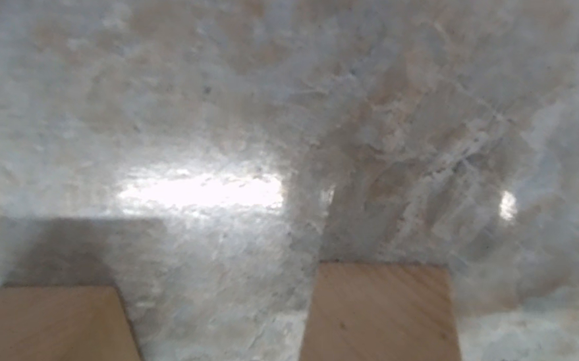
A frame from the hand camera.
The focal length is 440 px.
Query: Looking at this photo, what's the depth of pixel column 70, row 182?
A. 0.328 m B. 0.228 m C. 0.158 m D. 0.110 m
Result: D
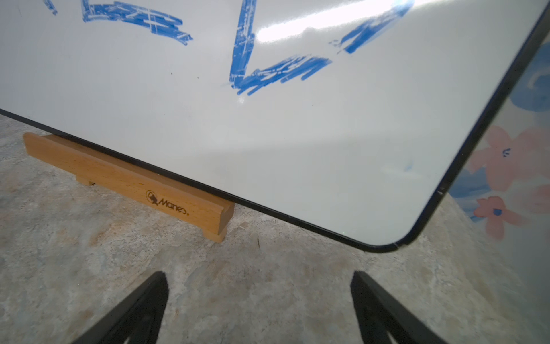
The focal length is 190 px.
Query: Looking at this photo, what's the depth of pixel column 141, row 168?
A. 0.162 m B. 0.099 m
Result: A
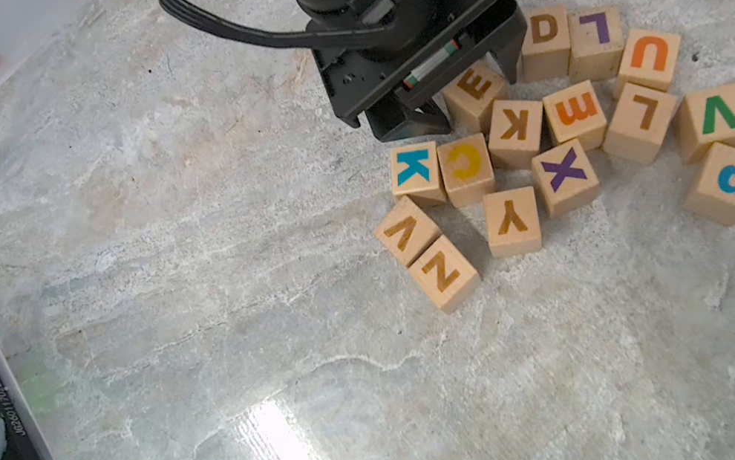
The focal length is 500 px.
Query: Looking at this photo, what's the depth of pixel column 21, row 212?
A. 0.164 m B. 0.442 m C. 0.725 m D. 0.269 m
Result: B
